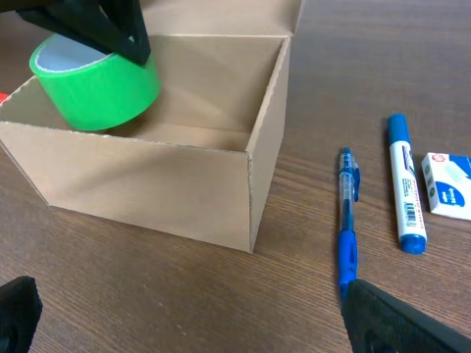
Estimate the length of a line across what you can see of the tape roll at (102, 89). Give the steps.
Physical size ≈ 8.6 cm
Edge pixels: (36, 74), (153, 100)
Apparent size = √((153 − 36)² + (100 − 74)²) = 120 px
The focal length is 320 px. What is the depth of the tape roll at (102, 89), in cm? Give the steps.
Depth = focal length × physical size / apparent size = 320 × 8.6 / 120 = 22.9 cm
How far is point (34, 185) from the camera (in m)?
0.275
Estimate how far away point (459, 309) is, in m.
0.192
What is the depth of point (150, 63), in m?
0.250
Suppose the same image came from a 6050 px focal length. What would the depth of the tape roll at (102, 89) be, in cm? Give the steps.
Depth = focal length × physical size / apparent size = 6050 × 8.6 / 120 = 433.6 cm
